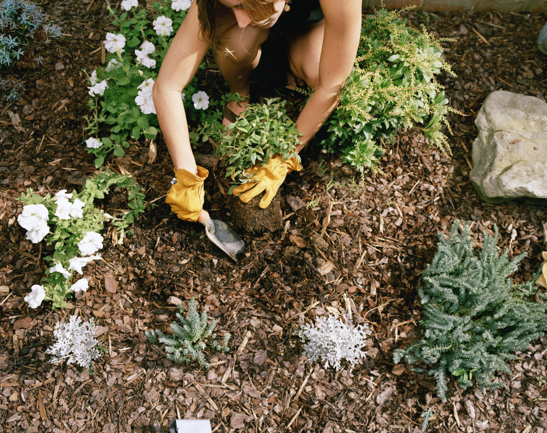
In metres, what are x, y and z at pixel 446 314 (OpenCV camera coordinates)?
(0.89, 0.50, 2.00)

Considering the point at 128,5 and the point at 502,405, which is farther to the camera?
the point at 128,5

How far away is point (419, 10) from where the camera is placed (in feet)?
9.82

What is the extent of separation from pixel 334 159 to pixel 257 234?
70 centimetres

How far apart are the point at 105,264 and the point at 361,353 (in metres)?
1.48

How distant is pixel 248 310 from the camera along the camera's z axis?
2160mm

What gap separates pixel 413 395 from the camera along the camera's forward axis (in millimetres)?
2010

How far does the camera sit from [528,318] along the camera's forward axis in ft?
6.53

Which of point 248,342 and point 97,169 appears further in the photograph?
point 97,169

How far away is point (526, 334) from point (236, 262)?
63.2 inches

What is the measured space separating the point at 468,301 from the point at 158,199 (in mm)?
1846

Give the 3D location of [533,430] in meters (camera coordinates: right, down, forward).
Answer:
(1.32, 1.09, 1.97)

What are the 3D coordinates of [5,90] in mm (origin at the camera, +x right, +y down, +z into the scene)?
(-1769, -833, 2633)

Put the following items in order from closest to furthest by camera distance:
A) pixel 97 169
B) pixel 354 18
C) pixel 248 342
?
pixel 354 18 < pixel 248 342 < pixel 97 169

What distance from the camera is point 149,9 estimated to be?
2.84 meters

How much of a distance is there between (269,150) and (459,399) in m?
1.61

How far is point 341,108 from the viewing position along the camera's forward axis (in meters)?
2.12

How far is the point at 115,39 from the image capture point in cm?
251

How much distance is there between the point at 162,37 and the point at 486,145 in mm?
2215

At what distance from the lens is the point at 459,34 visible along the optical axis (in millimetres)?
2947

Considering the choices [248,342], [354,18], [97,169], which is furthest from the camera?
[97,169]

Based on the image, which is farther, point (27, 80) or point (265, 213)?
point (27, 80)

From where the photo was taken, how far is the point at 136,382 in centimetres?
200
